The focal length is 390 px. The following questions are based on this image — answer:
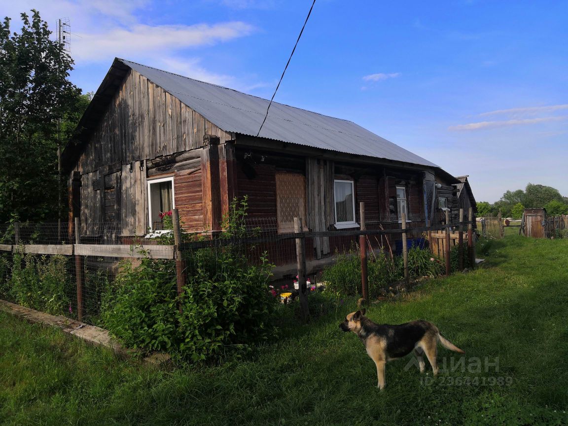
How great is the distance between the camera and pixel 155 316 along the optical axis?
4.29m

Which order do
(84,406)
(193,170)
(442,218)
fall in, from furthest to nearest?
(442,218), (193,170), (84,406)

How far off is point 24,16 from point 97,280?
25.3ft

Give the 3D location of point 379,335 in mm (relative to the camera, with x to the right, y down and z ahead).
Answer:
(915, 1171, 3746)

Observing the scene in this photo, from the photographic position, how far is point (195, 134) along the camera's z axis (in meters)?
8.70

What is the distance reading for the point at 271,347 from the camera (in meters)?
4.65

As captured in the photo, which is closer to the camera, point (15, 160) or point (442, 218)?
point (15, 160)

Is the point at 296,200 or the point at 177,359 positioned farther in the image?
the point at 296,200

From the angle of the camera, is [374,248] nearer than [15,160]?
No

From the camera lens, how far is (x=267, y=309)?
489 centimetres

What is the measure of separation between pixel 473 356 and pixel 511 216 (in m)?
86.5

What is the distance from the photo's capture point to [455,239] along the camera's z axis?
10.5 m

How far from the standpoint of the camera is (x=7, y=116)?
9.84m

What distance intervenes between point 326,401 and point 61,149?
12.6 meters

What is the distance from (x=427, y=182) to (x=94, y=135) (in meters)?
12.3

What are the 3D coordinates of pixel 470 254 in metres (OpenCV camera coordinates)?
(5.01, 1.11, 10.50)

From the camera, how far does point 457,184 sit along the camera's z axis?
20.6 m

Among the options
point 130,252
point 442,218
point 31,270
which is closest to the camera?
point 130,252

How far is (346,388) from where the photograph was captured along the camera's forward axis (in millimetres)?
3676

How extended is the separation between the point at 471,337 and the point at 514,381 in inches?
47.9

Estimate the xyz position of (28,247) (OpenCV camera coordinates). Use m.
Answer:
(-4.70, 0.63, 7.19)

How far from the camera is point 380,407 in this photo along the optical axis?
3.36m

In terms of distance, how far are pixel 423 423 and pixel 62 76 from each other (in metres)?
11.5
